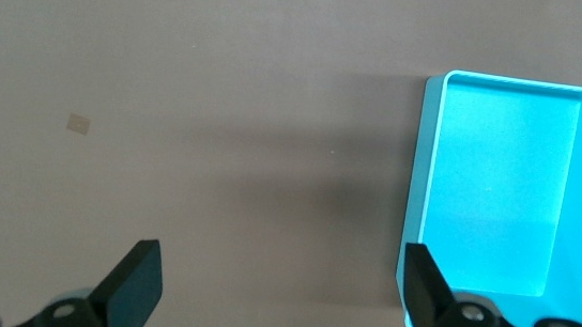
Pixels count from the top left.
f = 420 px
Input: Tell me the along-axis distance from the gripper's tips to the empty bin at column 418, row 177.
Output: About 14.3 inches
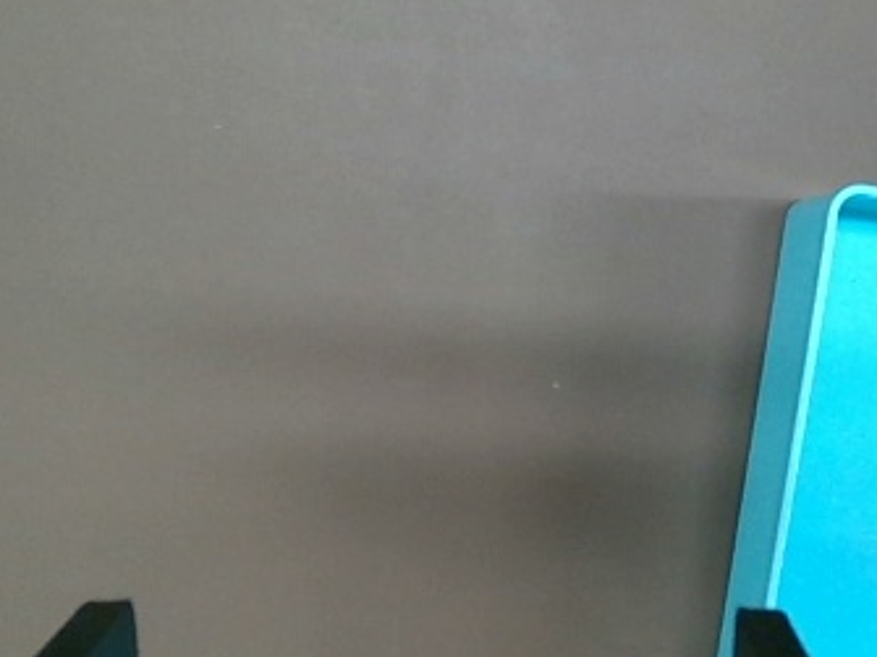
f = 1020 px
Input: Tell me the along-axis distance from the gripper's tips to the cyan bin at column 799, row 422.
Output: About 12.4 inches
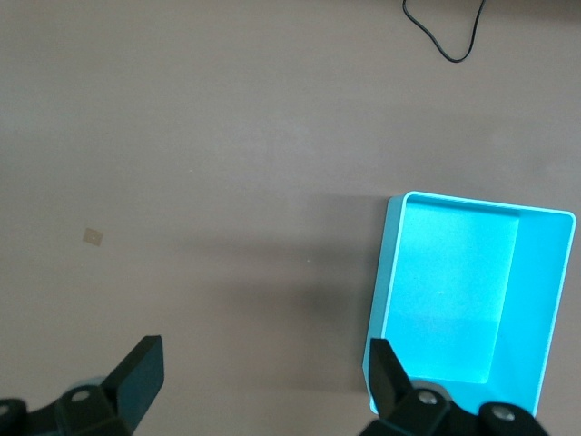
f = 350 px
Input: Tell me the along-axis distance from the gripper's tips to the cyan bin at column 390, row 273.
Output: About 12.3 inches
